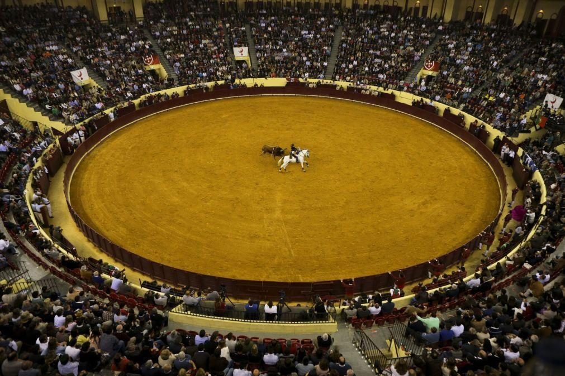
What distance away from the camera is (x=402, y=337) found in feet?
46.7

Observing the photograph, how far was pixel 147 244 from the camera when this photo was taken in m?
21.5

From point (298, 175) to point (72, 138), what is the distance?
16.5 m

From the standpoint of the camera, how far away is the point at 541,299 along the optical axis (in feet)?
46.8

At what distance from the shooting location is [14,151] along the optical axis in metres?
26.8

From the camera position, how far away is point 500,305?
552 inches

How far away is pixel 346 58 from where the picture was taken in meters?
46.1

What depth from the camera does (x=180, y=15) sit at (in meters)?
50.2

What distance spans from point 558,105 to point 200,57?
107 feet

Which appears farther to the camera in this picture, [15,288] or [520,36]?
[520,36]

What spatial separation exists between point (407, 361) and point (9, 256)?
51.2ft

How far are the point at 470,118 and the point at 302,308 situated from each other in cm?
2595

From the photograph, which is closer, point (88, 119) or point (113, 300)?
point (113, 300)

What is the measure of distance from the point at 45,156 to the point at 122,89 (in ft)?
42.8

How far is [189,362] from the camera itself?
11070 mm

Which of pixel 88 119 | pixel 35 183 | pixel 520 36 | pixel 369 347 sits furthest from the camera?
pixel 520 36

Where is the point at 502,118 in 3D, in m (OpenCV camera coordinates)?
(16.93, -5.36, 33.41)

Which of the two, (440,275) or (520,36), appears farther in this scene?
(520,36)

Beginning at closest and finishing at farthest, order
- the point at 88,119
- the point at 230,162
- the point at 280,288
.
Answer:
the point at 280,288 < the point at 230,162 < the point at 88,119

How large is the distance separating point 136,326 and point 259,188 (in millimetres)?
13976

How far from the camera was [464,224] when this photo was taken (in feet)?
76.5

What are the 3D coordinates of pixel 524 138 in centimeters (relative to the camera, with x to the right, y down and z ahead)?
(1751, -358, 3134)

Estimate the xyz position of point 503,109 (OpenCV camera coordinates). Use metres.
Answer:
(17.50, -6.27, 34.34)
